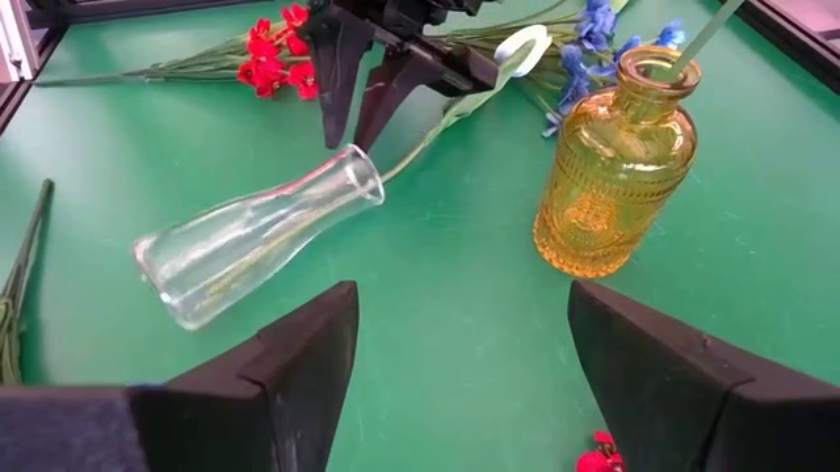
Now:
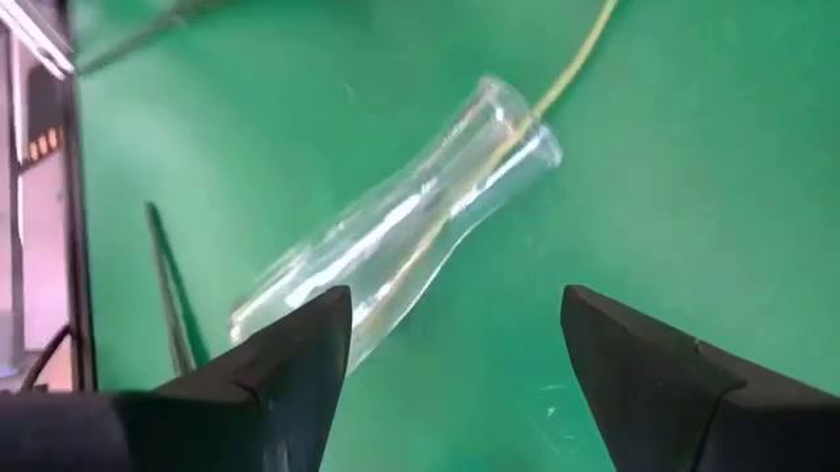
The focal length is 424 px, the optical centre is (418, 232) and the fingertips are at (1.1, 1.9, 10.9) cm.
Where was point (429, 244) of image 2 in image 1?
[289, 236]
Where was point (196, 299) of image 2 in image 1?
[53, 254]
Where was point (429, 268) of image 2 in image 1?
[291, 249]
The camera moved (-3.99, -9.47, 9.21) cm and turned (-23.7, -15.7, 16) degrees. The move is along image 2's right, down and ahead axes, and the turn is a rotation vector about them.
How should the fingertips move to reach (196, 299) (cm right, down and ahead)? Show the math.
In image 1: (53, 254)
Lens distortion: small
With the camera's turn undone = (53, 254) rotated by (23.7, 15.7, -16) degrees = (209, 158)
Shift in y = 158 - 299 = -141 px
Pixels from centre = 158 - 232 = -74 px
Depth = (focal length × move down - pixels from centre × move ahead) / shift = (424 × (-9.47) - (-74) × 9.21) / (-141) = (-4015.28 - (-681.54)) / (-141) = -3333.74 / (-141) = 23.6 cm
Right of the camera = (x - centre x) × depth / focal length = (196 - 418) × 23.6 / 424 = -12.4 cm
Down from the camera = (y - centre y) × depth / focal length = (299 - 232) × 23.6 / 424 = 3.7 cm
Offset = (right, down, depth) - fingertips = (-12.4, 3.7, 23.6) - (1.1, 1.9, 10.9) = (-13.5, 1.8, 12.7) cm
Would closing now pinch that exact spot? no
